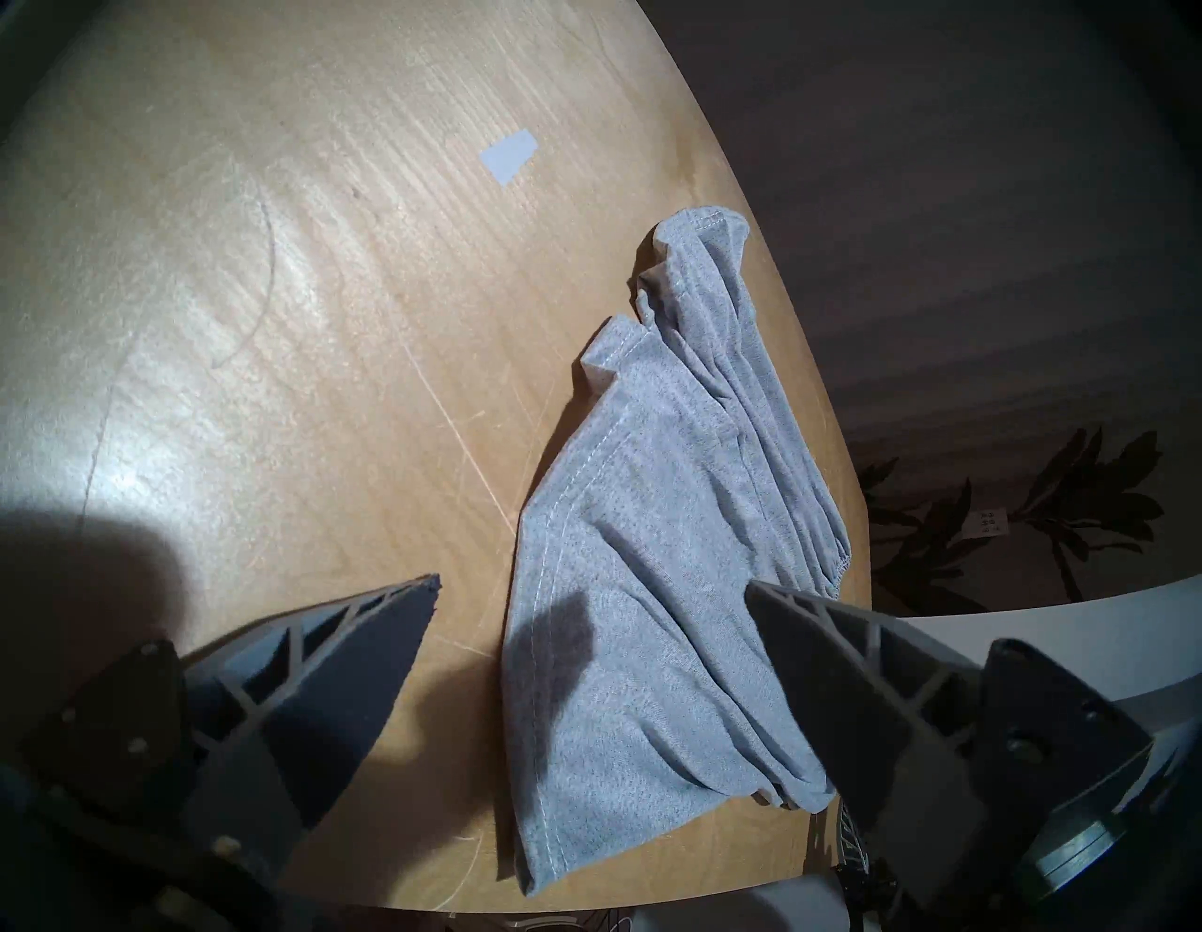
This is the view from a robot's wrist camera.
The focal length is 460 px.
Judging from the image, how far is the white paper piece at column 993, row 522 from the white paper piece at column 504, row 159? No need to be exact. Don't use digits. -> one hundred fifty-two centimetres
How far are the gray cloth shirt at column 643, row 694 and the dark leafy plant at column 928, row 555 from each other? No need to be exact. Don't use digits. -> one hundred forty-two centimetres
